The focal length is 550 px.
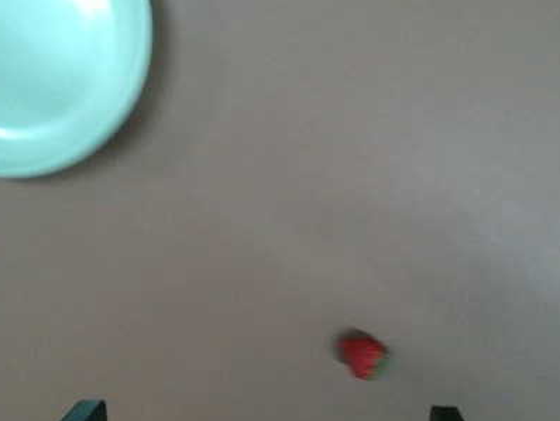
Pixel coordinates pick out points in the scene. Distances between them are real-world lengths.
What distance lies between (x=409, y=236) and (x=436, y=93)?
0.345 feet

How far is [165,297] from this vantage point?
0.41 metres

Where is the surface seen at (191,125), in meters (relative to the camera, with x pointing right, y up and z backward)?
(-0.062, 0.059, -0.388)

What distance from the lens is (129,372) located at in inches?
16.77

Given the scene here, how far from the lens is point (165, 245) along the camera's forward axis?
0.41m

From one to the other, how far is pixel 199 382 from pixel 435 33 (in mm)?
313

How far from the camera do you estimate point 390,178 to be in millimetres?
398

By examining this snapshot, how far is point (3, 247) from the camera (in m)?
0.40

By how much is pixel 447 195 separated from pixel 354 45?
0.13 metres

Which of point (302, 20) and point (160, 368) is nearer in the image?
point (302, 20)

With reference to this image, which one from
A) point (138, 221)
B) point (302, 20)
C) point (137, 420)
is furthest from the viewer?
point (137, 420)

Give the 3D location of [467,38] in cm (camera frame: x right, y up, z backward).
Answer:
(13.1, 11.9, -37.8)

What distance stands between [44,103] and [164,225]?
0.11 meters

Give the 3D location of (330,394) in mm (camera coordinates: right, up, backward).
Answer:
(41, -149, -434)

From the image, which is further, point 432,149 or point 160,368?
point 160,368

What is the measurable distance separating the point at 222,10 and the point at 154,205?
0.14m

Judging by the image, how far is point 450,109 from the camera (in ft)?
1.27

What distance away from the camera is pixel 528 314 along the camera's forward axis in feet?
1.39

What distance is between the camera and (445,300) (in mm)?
419

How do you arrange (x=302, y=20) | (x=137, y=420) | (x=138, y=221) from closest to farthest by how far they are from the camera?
(x=302, y=20) → (x=138, y=221) → (x=137, y=420)

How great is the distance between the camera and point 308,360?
1.403ft

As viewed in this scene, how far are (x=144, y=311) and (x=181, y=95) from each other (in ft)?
0.53

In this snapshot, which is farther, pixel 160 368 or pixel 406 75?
pixel 160 368
